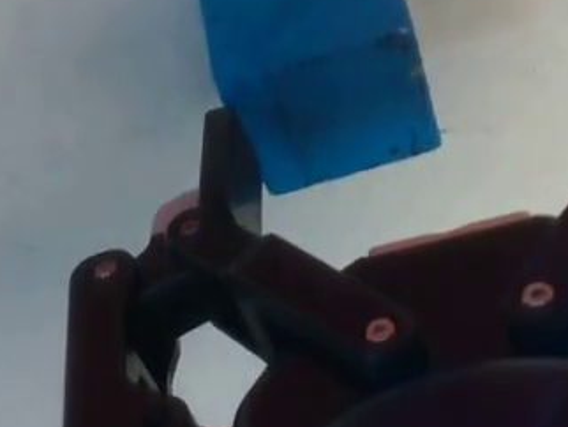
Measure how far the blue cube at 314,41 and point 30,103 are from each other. 4 inches.
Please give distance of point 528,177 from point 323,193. 3 inches.
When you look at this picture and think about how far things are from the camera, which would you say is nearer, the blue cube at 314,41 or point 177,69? The blue cube at 314,41.
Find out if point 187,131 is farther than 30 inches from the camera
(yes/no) No.
